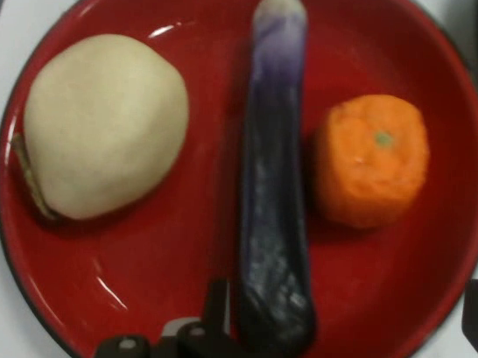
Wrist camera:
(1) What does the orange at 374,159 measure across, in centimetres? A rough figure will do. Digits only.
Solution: 5
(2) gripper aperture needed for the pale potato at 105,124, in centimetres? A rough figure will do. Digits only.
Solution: 9
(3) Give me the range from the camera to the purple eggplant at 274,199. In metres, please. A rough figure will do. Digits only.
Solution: 0.25
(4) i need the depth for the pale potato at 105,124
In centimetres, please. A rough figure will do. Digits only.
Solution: 24
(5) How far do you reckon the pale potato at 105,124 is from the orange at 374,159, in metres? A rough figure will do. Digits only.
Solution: 0.12
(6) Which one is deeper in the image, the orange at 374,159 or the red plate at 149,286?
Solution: red plate
